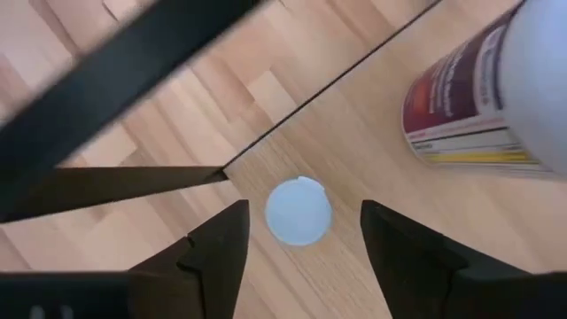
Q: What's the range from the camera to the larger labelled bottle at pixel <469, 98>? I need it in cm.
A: ~9.8 cm
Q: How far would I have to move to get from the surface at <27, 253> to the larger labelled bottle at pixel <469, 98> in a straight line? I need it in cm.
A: ~32.2 cm
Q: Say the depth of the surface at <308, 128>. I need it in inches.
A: ~6.9 in
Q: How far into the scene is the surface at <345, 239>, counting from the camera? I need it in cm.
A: ~17.6 cm
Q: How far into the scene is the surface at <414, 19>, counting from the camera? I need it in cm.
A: ~17.4 cm
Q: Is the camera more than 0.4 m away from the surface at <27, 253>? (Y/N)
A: N
